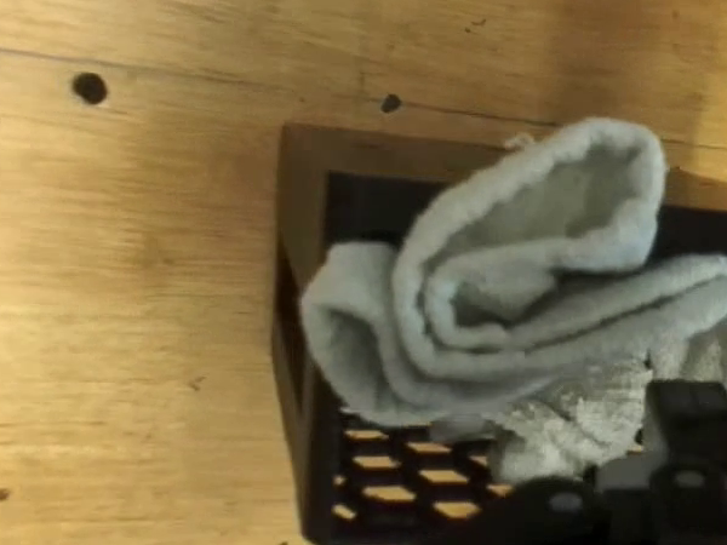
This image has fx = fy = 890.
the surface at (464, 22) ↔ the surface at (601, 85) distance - 5.3 cm
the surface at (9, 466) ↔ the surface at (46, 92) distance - 12.1 cm
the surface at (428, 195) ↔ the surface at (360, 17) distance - 14.3 cm
